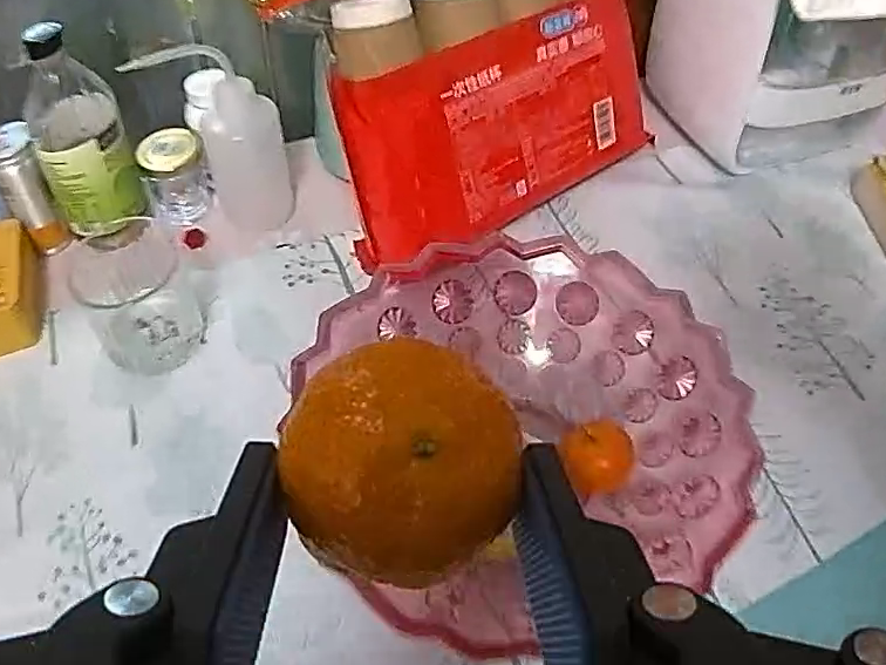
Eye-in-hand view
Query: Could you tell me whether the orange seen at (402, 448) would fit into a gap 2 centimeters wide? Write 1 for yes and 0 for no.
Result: 0
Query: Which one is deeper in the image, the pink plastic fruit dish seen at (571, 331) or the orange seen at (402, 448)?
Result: the pink plastic fruit dish
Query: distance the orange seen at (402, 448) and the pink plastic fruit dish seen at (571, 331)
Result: 39.5 centimeters
